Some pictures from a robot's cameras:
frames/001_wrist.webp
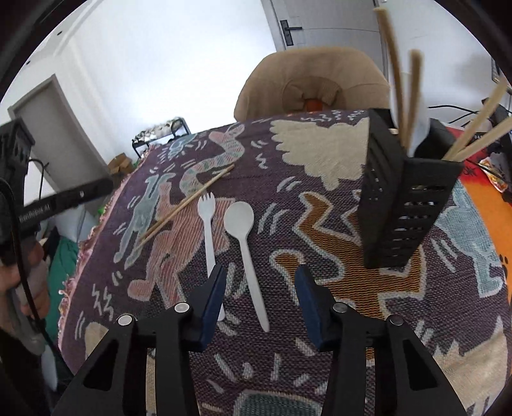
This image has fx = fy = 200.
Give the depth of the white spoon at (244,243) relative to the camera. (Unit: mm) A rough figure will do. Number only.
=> 207
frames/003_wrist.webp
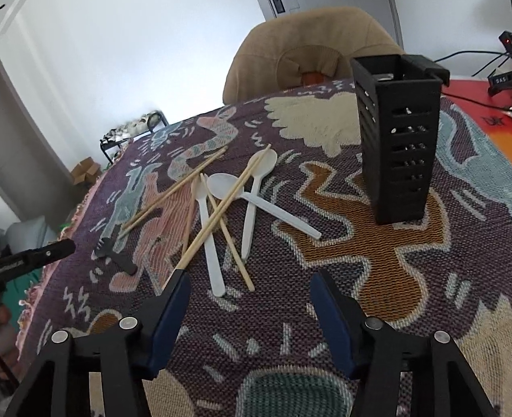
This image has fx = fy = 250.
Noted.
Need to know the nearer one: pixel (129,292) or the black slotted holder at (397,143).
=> black slotted holder at (397,143)
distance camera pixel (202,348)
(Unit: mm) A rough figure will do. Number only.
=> 164
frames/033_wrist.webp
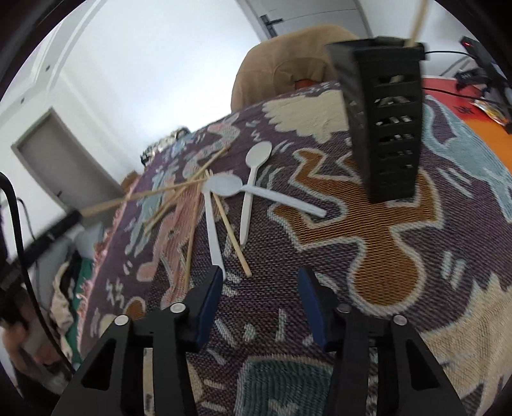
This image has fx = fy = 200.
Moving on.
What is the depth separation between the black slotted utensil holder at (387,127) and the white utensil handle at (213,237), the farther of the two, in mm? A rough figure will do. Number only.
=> 105
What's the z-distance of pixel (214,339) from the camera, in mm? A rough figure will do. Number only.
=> 133
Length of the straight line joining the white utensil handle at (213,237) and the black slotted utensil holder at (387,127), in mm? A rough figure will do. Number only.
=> 180
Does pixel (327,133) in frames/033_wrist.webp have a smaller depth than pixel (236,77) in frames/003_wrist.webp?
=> yes
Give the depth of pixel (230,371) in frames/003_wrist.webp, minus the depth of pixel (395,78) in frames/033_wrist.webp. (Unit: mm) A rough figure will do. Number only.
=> 80
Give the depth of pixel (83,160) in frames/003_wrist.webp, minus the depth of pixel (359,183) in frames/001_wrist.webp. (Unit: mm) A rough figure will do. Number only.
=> 2040
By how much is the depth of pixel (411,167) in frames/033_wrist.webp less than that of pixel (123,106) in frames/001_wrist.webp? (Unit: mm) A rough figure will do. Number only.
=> 1408
